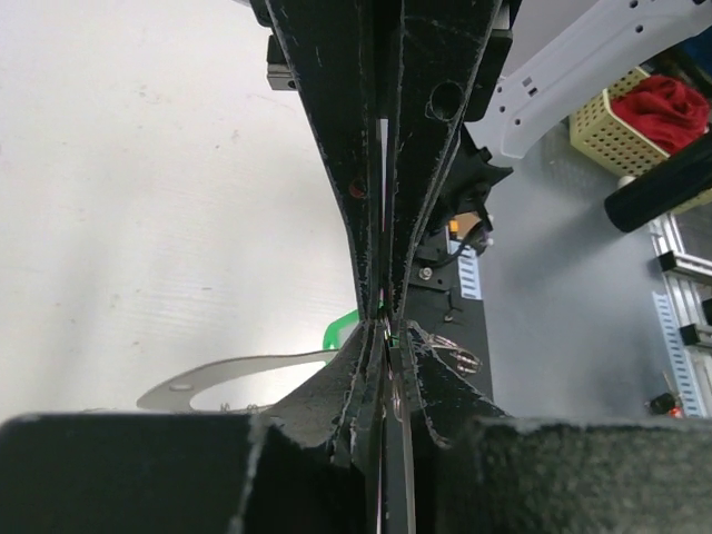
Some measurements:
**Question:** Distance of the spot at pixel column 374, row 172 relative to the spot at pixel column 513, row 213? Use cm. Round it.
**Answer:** About 56cm.

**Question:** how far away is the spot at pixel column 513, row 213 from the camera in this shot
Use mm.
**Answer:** About 651mm.

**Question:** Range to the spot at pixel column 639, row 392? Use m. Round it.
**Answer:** About 0.61m.

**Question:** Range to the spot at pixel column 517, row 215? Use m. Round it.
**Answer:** About 0.65m.

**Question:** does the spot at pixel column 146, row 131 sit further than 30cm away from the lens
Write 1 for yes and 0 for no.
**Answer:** 1

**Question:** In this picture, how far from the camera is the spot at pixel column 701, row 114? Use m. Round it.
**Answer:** About 0.80m.

